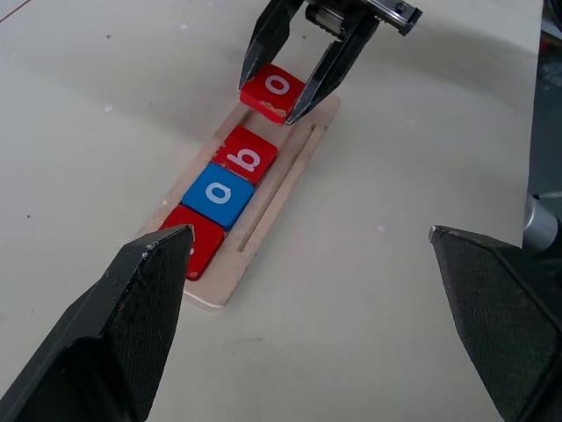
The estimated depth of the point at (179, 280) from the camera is 8.9 cm.
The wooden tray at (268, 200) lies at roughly 20.1 cm from the camera.
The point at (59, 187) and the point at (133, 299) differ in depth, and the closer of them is the point at (133, 299).
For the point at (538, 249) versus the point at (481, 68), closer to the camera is the point at (481, 68).
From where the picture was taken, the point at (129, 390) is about 6.3 cm away.
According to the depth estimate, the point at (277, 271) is 18.7 cm from the camera.
